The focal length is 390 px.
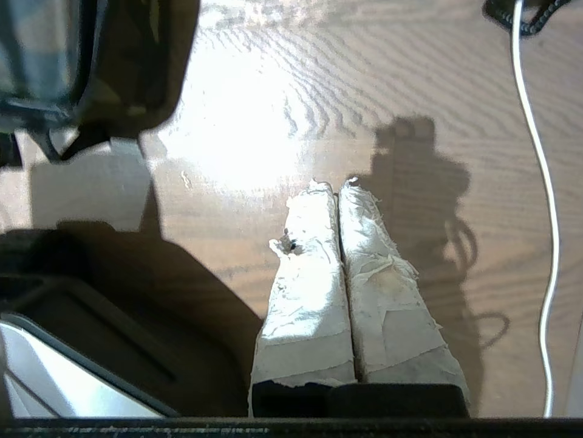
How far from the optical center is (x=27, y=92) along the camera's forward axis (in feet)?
1.111

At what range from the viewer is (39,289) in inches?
13.37

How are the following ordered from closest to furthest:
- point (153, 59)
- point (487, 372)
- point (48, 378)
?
point (48, 378), point (153, 59), point (487, 372)

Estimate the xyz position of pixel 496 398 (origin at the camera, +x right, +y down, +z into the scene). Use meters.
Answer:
(0.316, 0.277, 0.590)

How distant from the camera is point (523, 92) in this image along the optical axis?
0.469 meters

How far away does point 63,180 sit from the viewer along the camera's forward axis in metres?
0.533

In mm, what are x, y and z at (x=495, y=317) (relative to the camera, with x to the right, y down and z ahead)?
(294, 142, 552)

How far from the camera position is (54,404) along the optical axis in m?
0.321

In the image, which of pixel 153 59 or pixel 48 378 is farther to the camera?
pixel 153 59

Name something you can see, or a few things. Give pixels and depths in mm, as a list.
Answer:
- bag (50, 67): 327 mm

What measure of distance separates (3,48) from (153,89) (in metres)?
0.157

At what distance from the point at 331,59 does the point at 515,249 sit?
35.0cm

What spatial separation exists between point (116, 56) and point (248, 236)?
0.870ft

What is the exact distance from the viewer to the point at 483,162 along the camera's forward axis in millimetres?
496

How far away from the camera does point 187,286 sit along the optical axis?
56.1 centimetres

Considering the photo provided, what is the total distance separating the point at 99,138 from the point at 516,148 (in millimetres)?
521

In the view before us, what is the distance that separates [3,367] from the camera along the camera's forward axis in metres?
0.313

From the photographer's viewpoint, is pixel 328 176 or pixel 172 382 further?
pixel 328 176
